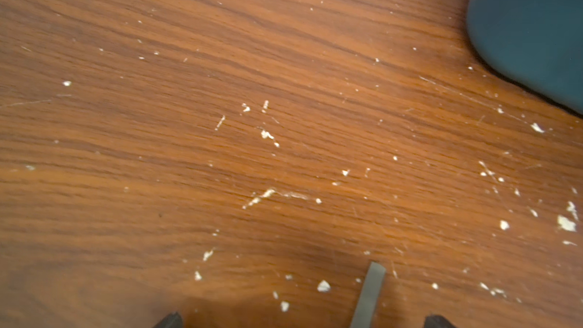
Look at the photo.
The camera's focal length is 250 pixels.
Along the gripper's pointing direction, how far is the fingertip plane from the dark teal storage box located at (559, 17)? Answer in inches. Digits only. 3.1
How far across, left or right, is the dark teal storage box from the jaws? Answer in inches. 5.0 right
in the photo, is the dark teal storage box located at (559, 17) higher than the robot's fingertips yes
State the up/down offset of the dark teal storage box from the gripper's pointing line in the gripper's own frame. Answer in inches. 3.9 up
